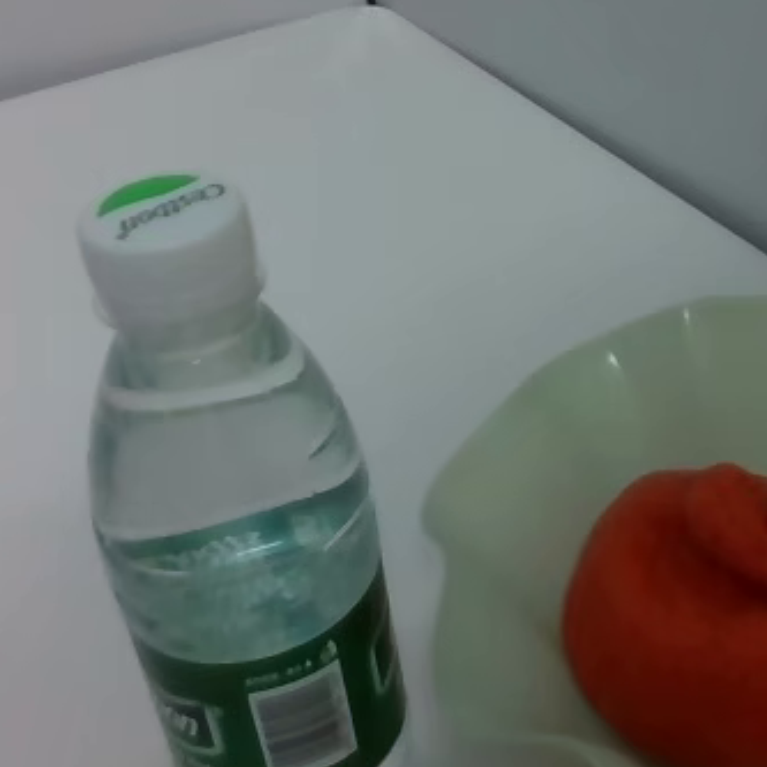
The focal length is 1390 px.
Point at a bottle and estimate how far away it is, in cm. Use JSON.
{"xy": [233, 505], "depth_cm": 28.9}
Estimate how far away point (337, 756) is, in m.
0.331
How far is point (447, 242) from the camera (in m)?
0.610
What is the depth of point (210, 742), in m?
0.322
